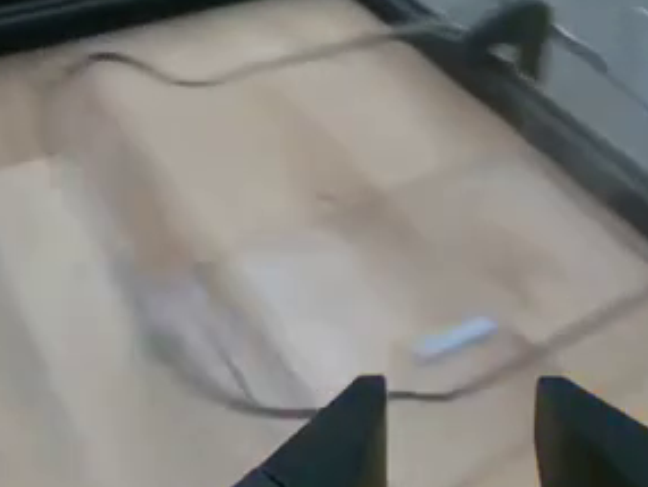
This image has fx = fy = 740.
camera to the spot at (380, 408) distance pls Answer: Around 9.3cm
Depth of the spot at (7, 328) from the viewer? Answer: Around 31.0cm
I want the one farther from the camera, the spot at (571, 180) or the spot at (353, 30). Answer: The spot at (353, 30)
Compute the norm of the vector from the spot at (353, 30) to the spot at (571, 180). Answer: Around 18.9cm
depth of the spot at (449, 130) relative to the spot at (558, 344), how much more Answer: Around 11.0cm
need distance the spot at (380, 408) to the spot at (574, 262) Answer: Around 27.2cm
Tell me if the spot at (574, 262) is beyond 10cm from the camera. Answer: Yep
